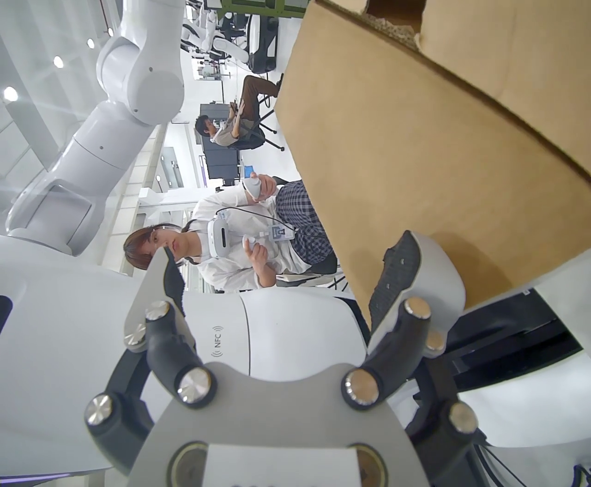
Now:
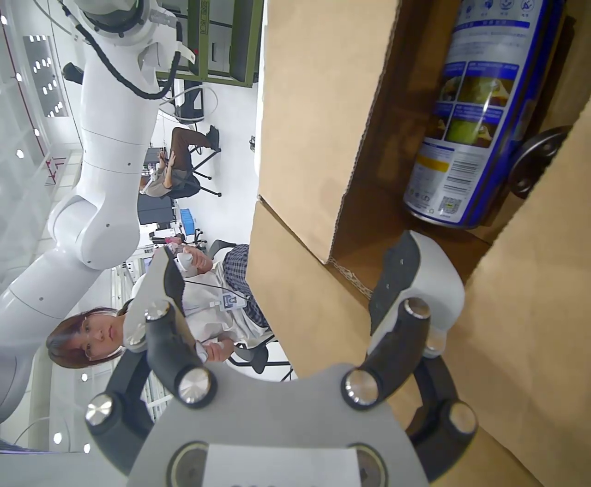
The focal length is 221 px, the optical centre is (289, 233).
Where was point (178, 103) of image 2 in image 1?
[252, 50]
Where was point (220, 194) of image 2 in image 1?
[282, 149]
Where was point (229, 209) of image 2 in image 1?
[290, 164]
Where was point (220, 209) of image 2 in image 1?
[281, 163]
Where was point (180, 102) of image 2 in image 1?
[254, 49]
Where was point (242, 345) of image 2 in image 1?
[283, 278]
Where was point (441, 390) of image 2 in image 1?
on the gripper
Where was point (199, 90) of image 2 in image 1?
[274, 35]
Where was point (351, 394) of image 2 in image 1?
on the gripper
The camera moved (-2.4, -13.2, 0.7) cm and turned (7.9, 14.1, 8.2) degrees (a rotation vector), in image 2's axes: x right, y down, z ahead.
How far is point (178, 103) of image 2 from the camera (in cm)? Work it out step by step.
Same point in image 1: (252, 50)
Lens distortion: too large to triangulate
Estimated depth ≈ 261.7 cm
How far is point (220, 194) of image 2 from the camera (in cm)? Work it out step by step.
Same point in image 1: (282, 149)
Lens distortion: small
Corrected for the turn = (282, 149) rotated by (-7.9, -14.1, -8.2) degrees = (218, 185)
Parallax in y = 185 - 194 = -9 px, too small to triangulate
Estimated depth ≈ 280.8 cm
